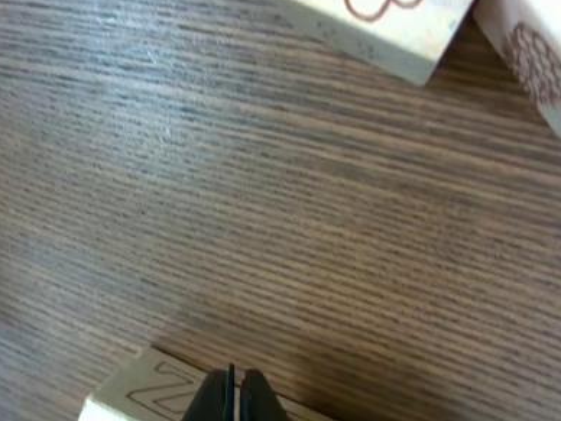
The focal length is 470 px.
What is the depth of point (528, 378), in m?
0.101
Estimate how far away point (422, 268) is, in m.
0.104
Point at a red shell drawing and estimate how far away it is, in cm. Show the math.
Position in the image: (544, 75)
Edges: (512, 29), (560, 101)
Apparent span = √((560 - 512)² + (101 - 29)²) = 87 px
Real span ≈ 1.4 cm
Distance = focal length × real span / apparent span = 470 × 1.4 / 87 = 7.6 cm
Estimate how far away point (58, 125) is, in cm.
12.8
